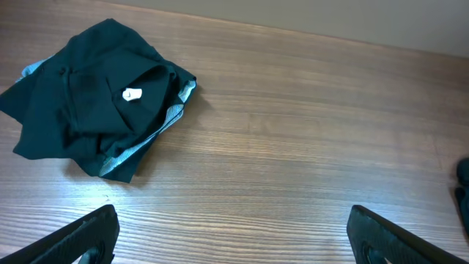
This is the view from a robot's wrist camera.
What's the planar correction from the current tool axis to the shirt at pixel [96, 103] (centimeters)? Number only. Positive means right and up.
(-21.2, -4.7)
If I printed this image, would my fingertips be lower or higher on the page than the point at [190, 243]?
higher
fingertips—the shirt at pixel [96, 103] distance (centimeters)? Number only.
34.9
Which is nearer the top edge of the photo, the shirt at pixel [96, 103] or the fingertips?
the shirt at pixel [96, 103]
